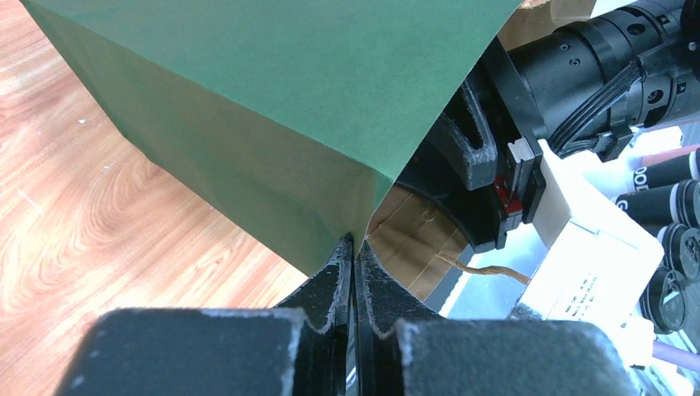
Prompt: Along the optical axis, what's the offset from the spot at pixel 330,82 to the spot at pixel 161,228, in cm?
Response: 18.4

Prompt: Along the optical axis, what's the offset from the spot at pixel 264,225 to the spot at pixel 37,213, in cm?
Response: 7.5

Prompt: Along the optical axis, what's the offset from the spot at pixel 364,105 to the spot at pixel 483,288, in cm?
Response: 35.7

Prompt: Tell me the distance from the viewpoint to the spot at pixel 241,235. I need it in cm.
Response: 33.2

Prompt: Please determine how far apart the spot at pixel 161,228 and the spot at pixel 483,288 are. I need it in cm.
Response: 38.5

